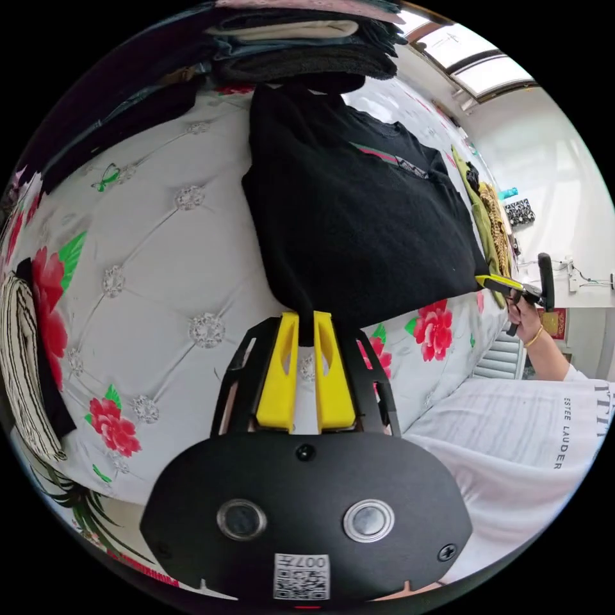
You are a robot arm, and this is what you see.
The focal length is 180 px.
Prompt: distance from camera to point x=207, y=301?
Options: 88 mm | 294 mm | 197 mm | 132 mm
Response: 132 mm

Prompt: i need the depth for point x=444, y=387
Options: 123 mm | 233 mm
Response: 233 mm

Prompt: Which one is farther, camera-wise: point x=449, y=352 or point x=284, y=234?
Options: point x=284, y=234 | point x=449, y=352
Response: point x=449, y=352

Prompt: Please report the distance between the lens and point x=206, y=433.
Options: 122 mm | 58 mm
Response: 122 mm

